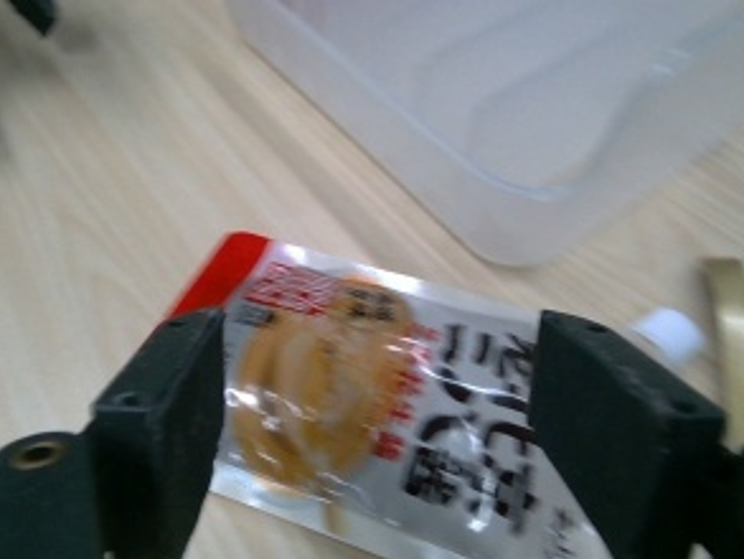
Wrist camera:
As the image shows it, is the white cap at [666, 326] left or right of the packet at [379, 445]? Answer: right
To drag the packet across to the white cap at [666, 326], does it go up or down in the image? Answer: up
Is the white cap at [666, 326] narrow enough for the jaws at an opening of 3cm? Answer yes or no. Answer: yes
